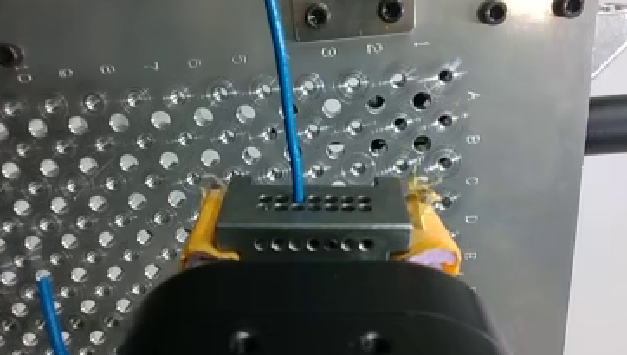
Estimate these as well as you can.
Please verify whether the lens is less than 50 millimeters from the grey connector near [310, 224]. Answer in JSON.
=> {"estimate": false}
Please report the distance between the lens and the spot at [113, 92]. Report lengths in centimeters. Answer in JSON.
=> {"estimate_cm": 24.0}
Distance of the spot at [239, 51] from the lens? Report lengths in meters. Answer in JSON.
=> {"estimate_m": 0.230}
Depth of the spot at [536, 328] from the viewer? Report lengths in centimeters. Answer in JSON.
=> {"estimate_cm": 27.3}
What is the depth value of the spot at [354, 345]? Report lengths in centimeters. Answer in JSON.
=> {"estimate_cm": 7.0}
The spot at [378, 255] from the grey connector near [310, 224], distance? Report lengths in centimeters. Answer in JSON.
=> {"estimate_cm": 1.6}
